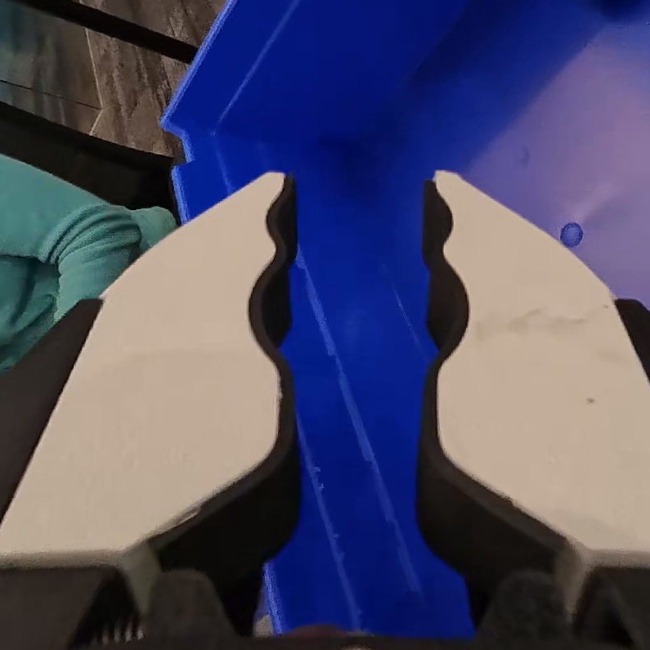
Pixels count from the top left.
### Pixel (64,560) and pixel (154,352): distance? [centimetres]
2.7 cm

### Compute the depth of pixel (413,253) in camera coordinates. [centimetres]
31.7 cm

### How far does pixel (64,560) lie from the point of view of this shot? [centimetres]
6.7 cm

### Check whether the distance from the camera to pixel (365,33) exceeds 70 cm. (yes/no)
No

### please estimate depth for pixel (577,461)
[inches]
2.8 in

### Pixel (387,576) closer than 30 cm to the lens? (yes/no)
Yes

